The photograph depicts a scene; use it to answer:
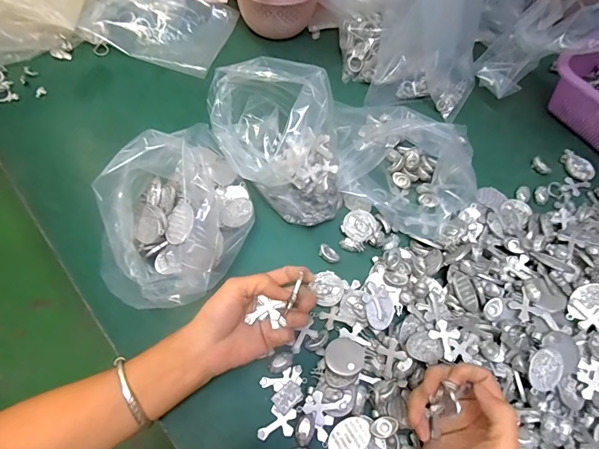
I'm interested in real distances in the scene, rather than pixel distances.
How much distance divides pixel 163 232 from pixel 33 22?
1.337 ft

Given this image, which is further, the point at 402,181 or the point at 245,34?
the point at 245,34

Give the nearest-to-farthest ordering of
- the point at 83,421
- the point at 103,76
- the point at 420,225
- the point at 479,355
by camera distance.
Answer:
the point at 83,421 < the point at 479,355 < the point at 420,225 < the point at 103,76

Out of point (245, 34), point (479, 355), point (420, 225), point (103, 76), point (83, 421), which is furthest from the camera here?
point (245, 34)

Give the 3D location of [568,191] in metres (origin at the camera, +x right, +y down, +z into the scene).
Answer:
(0.355, -0.043, 0.502)

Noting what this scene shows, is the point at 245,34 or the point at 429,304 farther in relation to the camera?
the point at 245,34

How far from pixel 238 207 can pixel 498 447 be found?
1.015 ft

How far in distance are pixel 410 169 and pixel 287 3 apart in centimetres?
28.7

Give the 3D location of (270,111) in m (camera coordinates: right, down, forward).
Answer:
(-0.035, -0.135, 0.452)

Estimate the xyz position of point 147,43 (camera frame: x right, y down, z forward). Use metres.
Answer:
(-0.229, -0.272, 0.567)

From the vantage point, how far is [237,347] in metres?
0.34

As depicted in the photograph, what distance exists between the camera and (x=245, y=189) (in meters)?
0.43

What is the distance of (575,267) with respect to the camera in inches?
16.57

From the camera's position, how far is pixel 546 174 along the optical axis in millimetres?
514

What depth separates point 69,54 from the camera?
1.805ft

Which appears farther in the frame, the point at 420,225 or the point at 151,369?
the point at 420,225

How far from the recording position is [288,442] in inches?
13.62

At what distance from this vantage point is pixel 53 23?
53.1 centimetres

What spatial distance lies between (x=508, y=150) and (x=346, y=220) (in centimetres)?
27.1

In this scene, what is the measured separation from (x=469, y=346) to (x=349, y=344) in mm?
116

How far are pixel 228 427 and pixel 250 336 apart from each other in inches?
3.49

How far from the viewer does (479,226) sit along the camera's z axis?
1.492 feet

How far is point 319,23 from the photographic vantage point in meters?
0.61
